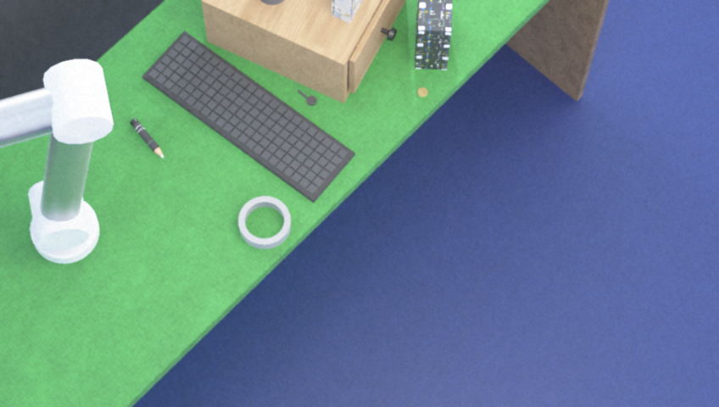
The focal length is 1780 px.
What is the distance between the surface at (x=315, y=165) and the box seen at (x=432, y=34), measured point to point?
That's roughly 1.1 ft.
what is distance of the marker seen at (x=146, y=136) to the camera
The marker seen at (x=146, y=136) sits about 11.4 ft away.
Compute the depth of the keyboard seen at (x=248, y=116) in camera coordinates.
Close to 11.4 ft.
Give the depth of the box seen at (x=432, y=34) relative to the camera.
The camera is 11.2 ft from the box seen at (x=432, y=34).
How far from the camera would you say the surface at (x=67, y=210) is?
Roughly 10.5 ft from the viewpoint.
